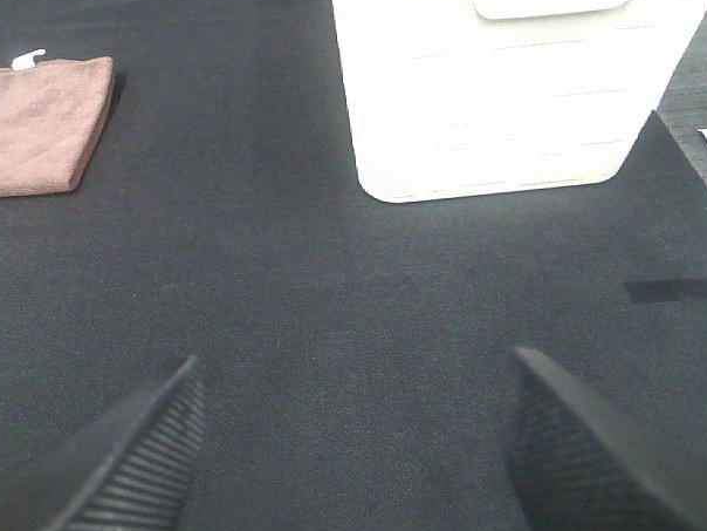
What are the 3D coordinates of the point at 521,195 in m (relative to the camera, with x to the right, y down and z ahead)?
(0.136, -0.057, 0.475)

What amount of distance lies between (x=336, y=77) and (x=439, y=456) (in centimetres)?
38.1

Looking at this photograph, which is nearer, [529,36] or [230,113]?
[529,36]

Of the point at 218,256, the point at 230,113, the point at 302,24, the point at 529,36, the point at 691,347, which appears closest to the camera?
the point at 529,36

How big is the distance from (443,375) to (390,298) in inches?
2.68

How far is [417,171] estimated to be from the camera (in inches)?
17.22

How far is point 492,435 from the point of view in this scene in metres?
0.359

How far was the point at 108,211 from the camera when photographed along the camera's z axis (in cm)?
48.0

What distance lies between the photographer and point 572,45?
34.5 centimetres

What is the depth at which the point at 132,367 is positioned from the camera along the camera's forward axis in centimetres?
39.4

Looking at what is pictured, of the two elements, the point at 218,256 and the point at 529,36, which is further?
the point at 218,256

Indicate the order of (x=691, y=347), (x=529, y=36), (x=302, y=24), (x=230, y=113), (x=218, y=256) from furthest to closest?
(x=302, y=24) → (x=230, y=113) → (x=218, y=256) → (x=691, y=347) → (x=529, y=36)

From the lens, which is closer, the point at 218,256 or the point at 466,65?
the point at 466,65

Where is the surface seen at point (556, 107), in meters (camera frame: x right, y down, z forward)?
(0.134, -0.105, 0.388)

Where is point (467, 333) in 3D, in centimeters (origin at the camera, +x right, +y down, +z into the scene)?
(7.8, 4.6, 40.2)

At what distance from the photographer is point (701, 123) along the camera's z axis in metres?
1.489

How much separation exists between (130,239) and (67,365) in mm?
109

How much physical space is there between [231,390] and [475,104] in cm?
24.4

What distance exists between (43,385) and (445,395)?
0.858 ft

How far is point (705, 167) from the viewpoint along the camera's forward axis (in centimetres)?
141.7

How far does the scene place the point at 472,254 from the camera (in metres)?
0.441

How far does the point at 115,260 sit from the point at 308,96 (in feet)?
0.787

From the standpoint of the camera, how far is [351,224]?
46.3 cm
